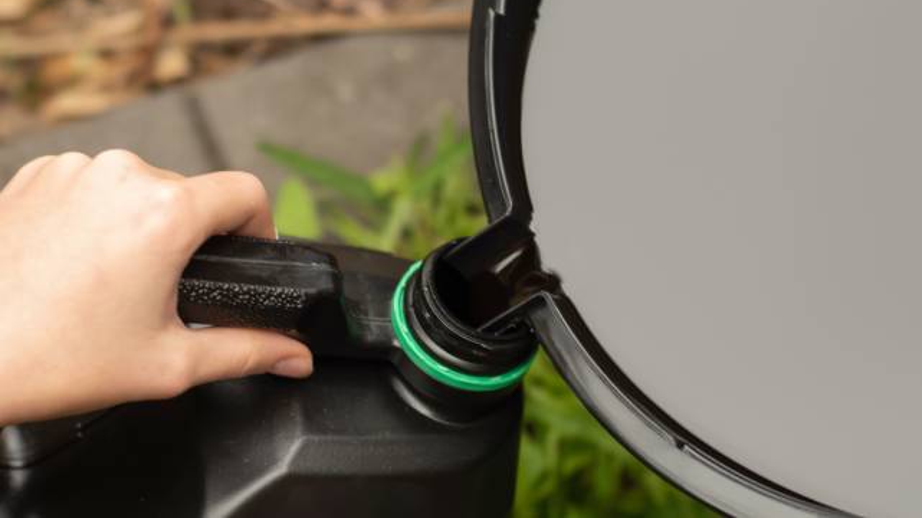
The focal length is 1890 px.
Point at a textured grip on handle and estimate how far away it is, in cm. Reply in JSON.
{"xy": [259, 285], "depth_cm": 66.3}
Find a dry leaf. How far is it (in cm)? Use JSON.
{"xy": [84, 102], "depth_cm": 132.3}
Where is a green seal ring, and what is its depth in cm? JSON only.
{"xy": [436, 364], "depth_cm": 67.6}
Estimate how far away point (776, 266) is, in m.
0.640
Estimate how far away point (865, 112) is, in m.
0.658
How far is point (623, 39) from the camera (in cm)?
68.8
